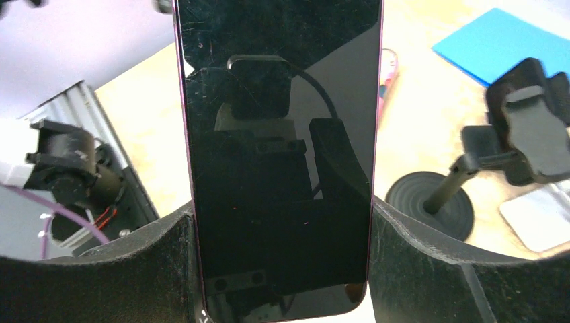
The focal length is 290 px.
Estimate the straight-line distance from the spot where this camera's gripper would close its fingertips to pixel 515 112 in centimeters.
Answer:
22.4

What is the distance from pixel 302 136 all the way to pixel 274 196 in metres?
0.024

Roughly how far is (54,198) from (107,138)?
0.191 metres

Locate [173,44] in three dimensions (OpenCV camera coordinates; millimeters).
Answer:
(-252, -264, 626)

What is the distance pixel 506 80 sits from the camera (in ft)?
1.230

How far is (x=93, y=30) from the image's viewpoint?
1.797 feet

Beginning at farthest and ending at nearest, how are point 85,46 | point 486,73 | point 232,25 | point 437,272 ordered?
point 85,46 > point 486,73 > point 232,25 > point 437,272

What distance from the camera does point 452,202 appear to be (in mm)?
379

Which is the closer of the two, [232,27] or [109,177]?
[232,27]

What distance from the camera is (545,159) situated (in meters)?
0.226

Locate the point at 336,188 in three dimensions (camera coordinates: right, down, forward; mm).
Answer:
(18, 8, 112)

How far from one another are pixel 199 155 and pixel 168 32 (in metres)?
0.655

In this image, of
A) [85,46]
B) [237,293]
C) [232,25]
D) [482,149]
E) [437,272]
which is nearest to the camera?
[437,272]

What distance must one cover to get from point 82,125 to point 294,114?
0.603 metres

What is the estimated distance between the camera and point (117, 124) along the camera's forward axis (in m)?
0.544

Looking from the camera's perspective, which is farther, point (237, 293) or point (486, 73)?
point (486, 73)

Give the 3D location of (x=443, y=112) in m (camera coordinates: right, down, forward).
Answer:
(0.241, -0.086, 0.457)

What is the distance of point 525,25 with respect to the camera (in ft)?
1.648

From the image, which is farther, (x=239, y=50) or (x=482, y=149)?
(x=482, y=149)

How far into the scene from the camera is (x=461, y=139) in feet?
1.411

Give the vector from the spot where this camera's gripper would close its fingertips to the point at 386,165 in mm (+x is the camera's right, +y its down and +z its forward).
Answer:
(144, -17, 282)

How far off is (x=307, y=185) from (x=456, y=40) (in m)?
0.547

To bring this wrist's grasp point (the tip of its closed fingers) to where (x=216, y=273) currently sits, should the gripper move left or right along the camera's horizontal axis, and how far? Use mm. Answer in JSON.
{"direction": "left", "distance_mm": 27}

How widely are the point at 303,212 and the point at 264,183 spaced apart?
0.063 ft

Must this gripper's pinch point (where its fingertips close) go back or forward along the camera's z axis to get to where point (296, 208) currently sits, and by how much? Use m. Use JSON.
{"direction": "back", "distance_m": 0.039}

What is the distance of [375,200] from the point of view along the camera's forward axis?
125mm

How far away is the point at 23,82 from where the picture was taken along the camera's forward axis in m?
0.544
